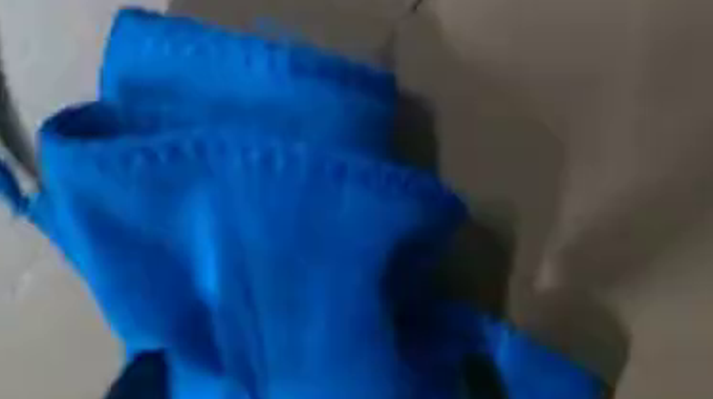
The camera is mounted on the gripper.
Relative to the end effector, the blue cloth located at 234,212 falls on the left.
